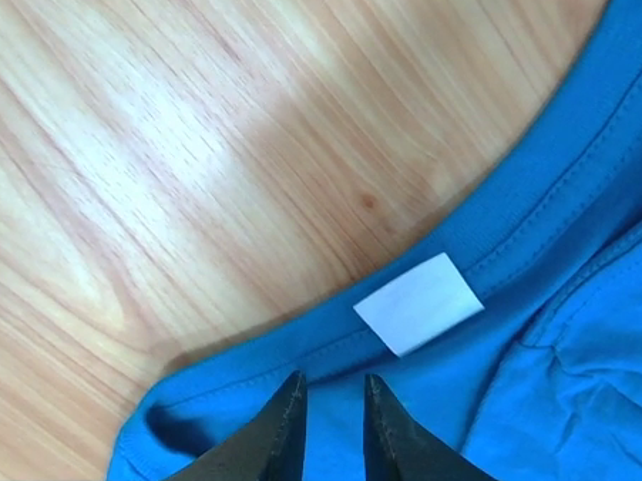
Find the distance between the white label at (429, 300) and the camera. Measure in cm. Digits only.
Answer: 13.8
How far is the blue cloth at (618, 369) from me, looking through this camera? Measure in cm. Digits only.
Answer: 14.8
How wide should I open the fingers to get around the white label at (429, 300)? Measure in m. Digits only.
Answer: 0.025
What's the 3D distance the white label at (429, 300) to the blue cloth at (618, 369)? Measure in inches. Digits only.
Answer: 2.2
